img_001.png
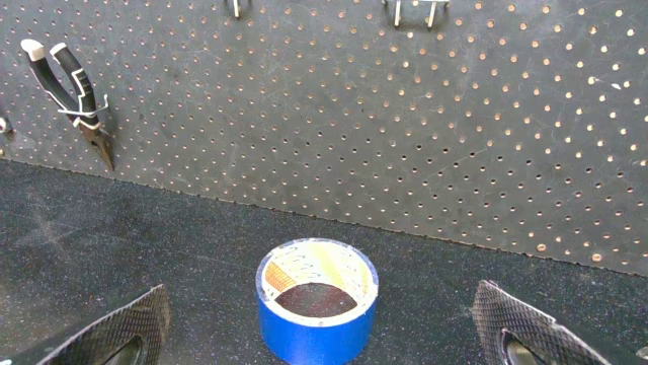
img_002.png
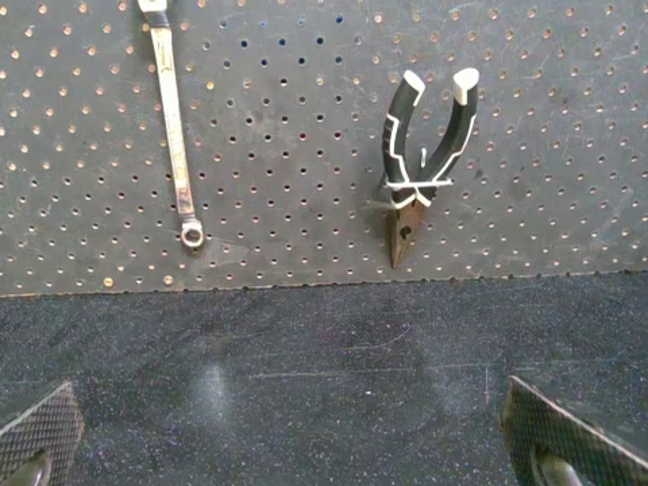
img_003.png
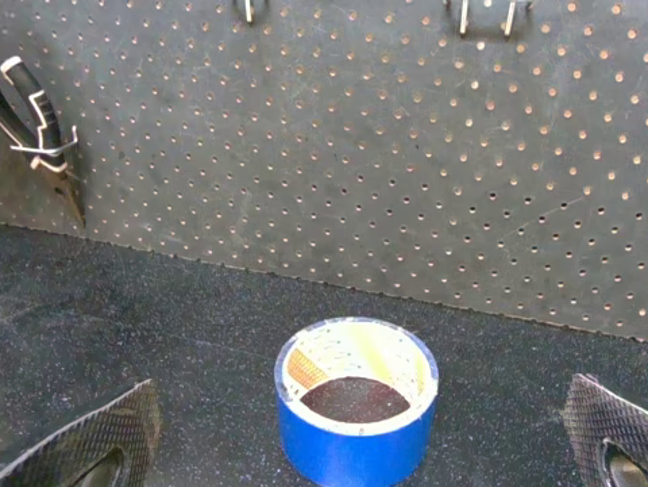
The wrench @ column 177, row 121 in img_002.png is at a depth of 30.4 centimetres.
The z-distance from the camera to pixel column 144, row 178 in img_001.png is 44.3 centimetres.
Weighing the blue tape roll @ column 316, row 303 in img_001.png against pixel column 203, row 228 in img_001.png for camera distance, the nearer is the blue tape roll @ column 316, row 303 in img_001.png.
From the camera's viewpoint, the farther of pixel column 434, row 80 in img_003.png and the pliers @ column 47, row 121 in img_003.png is the pliers @ column 47, row 121 in img_003.png.
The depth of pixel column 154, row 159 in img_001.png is 42.6 centimetres.
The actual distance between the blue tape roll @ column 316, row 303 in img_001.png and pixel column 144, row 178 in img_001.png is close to 30.1 centimetres.
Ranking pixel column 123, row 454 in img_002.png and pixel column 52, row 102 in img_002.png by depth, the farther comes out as pixel column 52, row 102 in img_002.png.
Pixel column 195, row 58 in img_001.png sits 35.5 centimetres from the camera.
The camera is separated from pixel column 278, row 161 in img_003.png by 37.3 centimetres.
